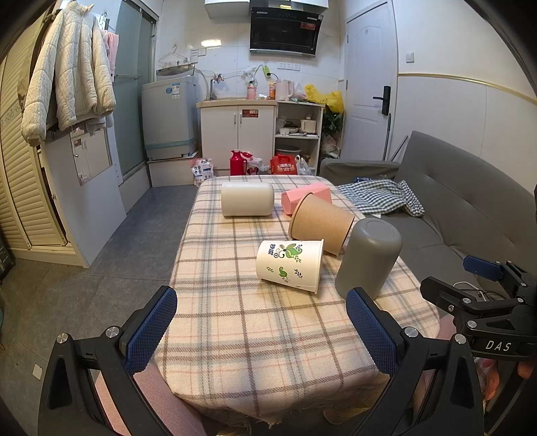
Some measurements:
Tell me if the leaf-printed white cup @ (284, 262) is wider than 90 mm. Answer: No
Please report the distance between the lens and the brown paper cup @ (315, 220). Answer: 30.6 cm
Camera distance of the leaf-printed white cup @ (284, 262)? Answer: 24.6 cm
